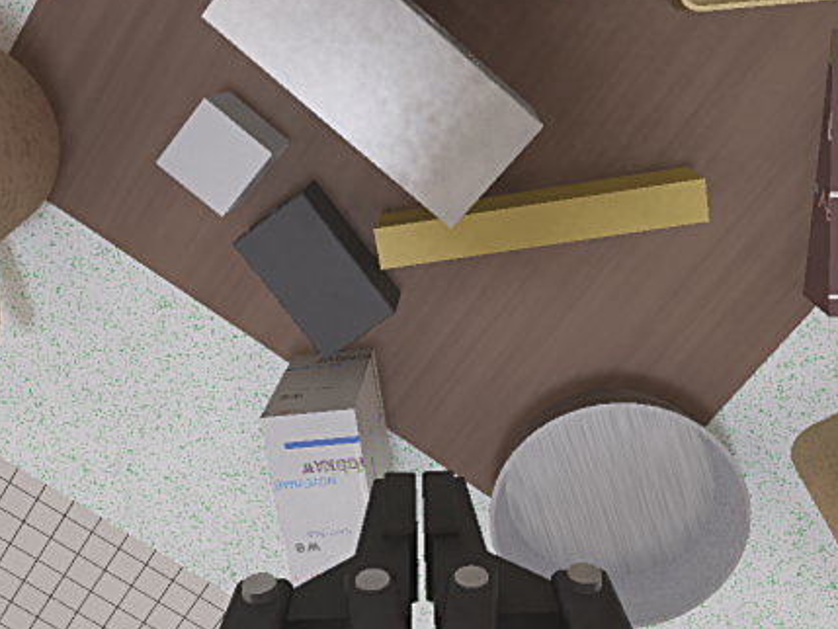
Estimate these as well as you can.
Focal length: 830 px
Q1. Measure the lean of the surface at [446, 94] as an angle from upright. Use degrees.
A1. 90

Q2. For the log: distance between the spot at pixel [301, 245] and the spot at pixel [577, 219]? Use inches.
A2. 3.9

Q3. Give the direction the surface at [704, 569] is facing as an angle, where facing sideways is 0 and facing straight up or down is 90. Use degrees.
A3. 13

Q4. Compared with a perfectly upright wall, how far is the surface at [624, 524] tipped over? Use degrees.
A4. 90

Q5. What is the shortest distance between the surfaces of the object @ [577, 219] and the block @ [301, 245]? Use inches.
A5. 0.2

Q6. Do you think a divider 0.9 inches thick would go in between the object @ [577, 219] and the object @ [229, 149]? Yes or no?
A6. Yes.

